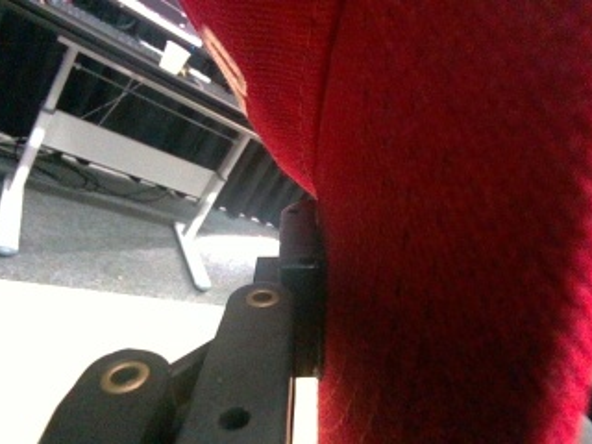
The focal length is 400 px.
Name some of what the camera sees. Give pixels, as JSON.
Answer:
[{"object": "red cap", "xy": [474, 185]}]

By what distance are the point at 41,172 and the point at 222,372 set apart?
1.937 meters

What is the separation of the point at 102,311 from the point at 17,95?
1.510 m

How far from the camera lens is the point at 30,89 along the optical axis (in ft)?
5.122

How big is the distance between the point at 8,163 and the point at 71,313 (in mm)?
1487

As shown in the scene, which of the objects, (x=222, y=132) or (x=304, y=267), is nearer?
(x=304, y=267)

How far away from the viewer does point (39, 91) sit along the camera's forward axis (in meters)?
1.575

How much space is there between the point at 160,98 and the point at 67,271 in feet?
2.679

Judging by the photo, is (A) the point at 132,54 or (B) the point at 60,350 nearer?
(B) the point at 60,350

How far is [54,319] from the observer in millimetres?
423

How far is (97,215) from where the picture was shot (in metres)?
1.647

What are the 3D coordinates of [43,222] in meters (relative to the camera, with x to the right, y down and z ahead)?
(-0.899, 0.003, 1.407)

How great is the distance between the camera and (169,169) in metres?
1.676

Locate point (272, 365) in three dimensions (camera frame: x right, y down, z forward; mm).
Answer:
(-4, 22, 62)

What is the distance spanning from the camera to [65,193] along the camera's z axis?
1638mm

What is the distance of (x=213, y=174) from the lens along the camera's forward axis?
5.819 feet

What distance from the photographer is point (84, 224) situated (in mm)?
1542

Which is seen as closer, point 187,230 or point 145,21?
point 145,21
